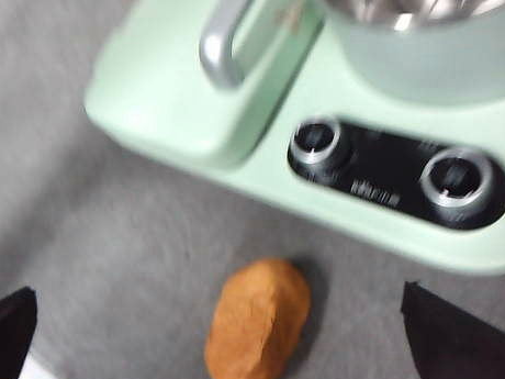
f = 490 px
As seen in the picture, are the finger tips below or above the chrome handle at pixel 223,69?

The finger tips appear below the chrome handle at pixel 223,69 in the picture.

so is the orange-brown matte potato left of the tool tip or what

no

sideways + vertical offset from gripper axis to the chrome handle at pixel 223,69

Move 0.3 centimeters right and 2.4 centimeters up.

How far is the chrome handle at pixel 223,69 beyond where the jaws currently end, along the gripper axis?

Approx. 22.8 centimeters.

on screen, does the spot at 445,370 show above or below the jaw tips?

The spot at 445,370 appears below the jaw tips in the photo.

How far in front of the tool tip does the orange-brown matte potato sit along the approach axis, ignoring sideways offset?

Estimated 15.9 centimeters.

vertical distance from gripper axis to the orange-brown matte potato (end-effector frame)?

Just 11.7 centimeters down.

